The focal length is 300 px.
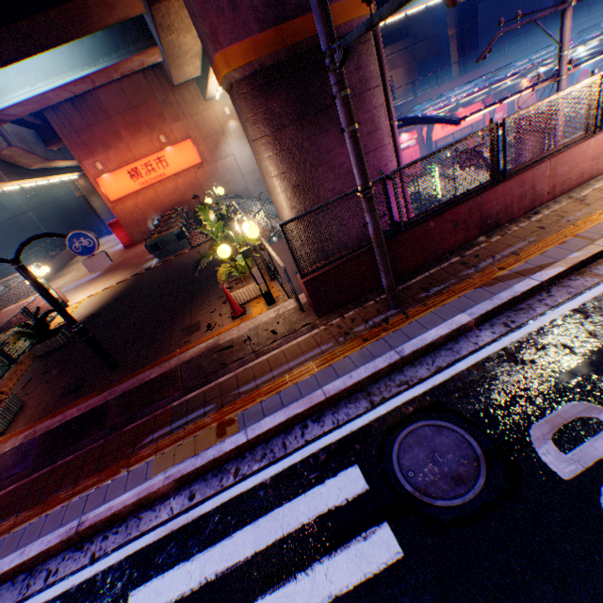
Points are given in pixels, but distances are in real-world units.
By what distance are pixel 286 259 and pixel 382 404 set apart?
43.1ft

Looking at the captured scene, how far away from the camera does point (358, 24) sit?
19.3ft

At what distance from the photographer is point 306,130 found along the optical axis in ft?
21.0

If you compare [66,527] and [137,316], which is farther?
[137,316]

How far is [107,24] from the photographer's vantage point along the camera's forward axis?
29.6 feet

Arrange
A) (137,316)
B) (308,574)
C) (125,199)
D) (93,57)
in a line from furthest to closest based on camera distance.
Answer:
(125,199), (93,57), (137,316), (308,574)

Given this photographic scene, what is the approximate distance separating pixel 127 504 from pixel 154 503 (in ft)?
1.20

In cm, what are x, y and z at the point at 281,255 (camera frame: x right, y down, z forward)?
(-113, -254, 1675)

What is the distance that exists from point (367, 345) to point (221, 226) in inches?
174

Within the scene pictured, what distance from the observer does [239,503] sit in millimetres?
4098

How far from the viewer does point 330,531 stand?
11.3 feet

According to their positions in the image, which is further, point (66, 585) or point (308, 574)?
point (66, 585)

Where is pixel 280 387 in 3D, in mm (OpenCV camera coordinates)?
(-373, 1517, 5305)

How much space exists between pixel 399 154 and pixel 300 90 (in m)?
3.05

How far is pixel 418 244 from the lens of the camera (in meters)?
6.46

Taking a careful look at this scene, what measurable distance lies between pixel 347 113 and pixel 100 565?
704 centimetres

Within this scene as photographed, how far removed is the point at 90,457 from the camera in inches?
220

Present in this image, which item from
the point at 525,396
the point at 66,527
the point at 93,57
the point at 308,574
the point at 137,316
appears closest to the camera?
the point at 308,574

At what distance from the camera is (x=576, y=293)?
494cm

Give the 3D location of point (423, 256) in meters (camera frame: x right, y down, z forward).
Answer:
(2.68, -0.98, 6.63)

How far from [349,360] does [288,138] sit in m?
4.73

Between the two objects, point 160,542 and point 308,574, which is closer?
point 308,574

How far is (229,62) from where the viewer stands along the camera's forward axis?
18.3 ft
